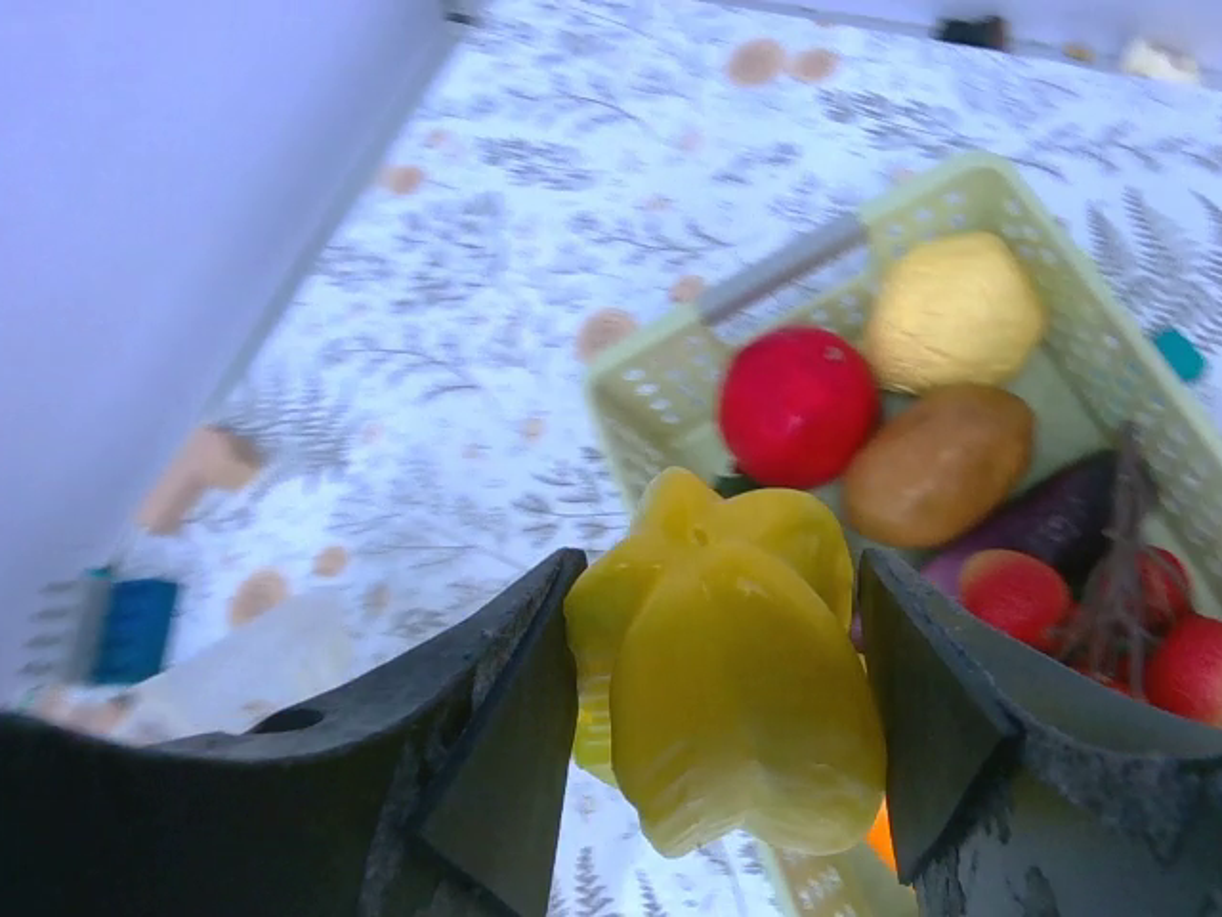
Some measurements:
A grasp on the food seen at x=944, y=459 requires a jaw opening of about 0.054m.
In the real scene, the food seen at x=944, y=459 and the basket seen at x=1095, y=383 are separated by 0.083m, point to point.
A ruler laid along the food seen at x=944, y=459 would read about 0.084m.
